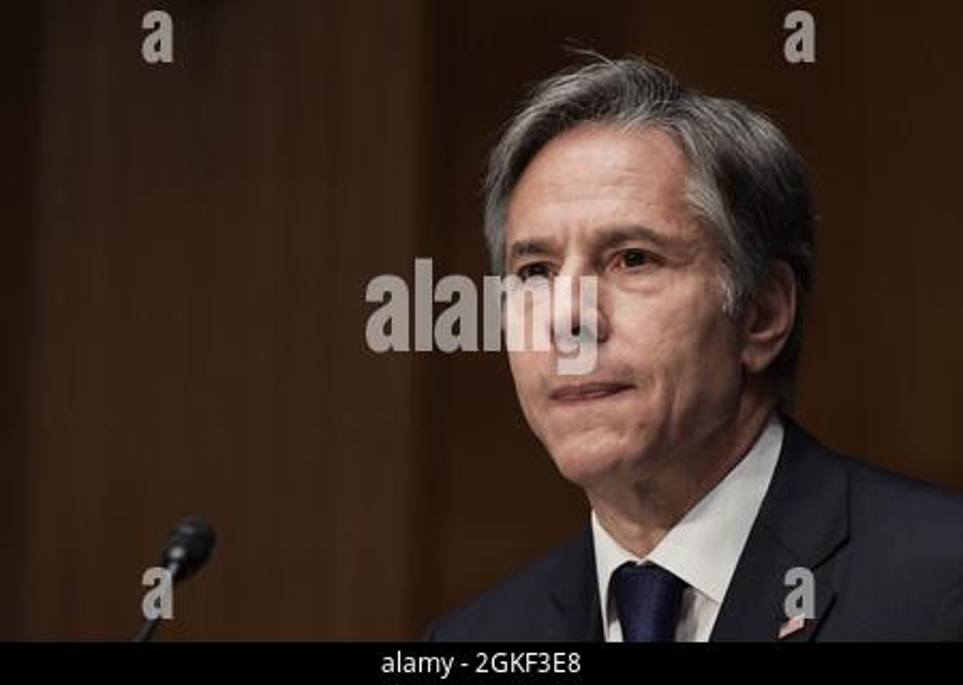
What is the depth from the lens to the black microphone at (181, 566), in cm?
338.7
